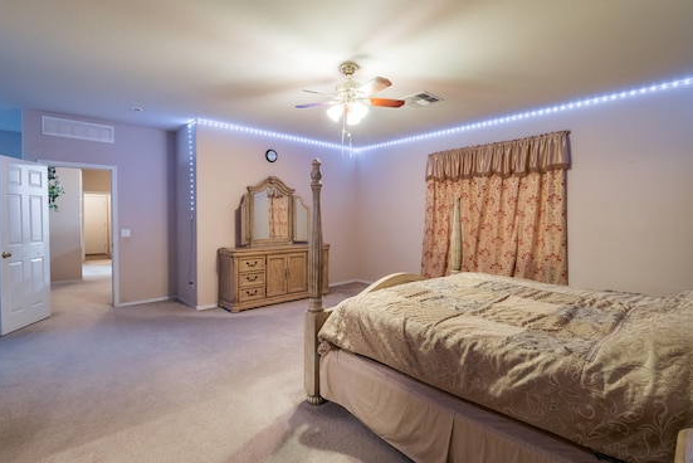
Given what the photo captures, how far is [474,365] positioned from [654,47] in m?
2.71

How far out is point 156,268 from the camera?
481 cm

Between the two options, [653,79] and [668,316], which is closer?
[668,316]

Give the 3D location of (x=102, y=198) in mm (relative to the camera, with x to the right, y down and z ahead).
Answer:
(-6771, -925, 9032)

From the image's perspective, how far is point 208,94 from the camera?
3359 millimetres

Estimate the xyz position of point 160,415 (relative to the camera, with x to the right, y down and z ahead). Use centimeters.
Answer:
(-120, 119, 213)

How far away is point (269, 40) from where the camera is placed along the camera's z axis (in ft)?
7.62

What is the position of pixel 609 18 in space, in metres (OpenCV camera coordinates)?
(1.61, -1.31, 2.09)

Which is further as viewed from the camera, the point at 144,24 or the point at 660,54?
the point at 660,54

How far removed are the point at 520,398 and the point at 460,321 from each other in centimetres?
45

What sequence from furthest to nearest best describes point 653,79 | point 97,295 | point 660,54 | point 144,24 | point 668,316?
point 97,295, point 653,79, point 660,54, point 144,24, point 668,316

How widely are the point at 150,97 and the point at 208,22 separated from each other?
1759mm

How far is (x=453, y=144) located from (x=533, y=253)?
185 centimetres

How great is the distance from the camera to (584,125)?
3713 mm

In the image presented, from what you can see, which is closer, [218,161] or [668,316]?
[668,316]

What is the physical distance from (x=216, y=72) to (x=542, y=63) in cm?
269

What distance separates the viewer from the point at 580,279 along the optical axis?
378cm

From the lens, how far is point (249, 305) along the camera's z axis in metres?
4.42

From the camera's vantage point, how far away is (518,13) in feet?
6.68

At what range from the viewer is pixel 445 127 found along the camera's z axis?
4722mm

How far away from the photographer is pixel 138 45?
2358 millimetres

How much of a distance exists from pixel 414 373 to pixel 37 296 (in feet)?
14.7

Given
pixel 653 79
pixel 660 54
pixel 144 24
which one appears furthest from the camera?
pixel 653 79
